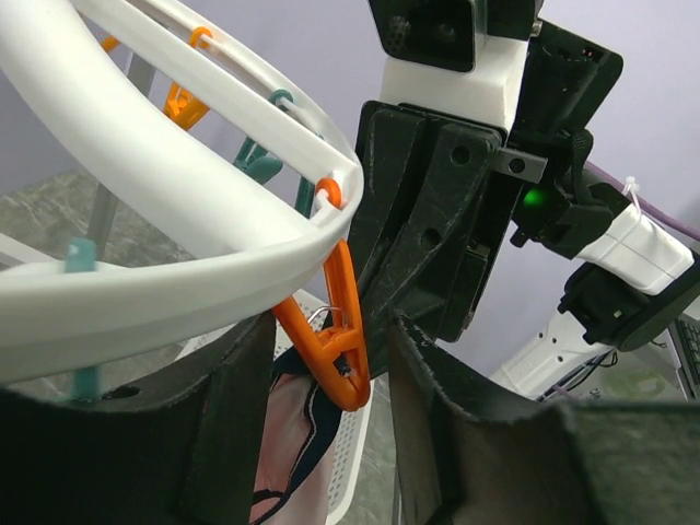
### How far do I need to slide sideways to line up with the orange clip @ column 341, row 356?
right 0.4cm

